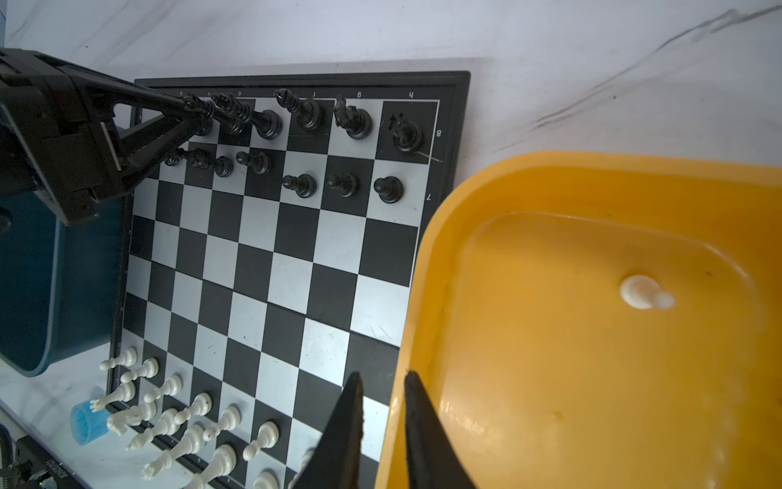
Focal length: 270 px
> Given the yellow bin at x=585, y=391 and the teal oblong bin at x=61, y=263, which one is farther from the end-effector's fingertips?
The teal oblong bin.
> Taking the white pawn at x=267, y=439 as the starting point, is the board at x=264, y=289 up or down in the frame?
Up.
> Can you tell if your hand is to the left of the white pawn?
No.
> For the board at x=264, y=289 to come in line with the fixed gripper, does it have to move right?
Yes.
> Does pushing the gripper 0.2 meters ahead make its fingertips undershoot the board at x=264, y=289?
No.
